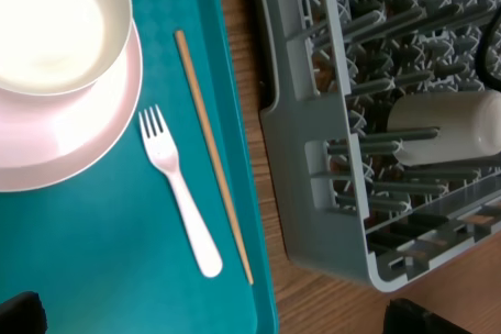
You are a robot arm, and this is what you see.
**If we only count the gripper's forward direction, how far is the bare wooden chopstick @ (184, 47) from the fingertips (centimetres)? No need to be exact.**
I'd say 25 centimetres.

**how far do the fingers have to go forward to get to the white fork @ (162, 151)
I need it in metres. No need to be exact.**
It's 0.21 metres.

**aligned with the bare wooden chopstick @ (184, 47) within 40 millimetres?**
no

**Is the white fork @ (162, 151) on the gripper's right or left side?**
Left, as far as I can tell.

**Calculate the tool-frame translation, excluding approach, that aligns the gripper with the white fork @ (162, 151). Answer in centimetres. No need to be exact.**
Aligning the claw with the white fork @ (162, 151) in the gripper frame takes 4 centimetres to the left and 3 centimetres down.

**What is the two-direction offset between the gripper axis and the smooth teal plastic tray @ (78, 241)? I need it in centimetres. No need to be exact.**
Shift 11 centimetres to the left and 9 centimetres down.

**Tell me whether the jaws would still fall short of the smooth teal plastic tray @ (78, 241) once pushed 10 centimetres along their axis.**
yes

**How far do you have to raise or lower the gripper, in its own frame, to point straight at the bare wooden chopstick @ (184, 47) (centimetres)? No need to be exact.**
The gripper's vertical error to the bare wooden chopstick @ (184, 47), expressed in its own frame, is 4 centimetres up.

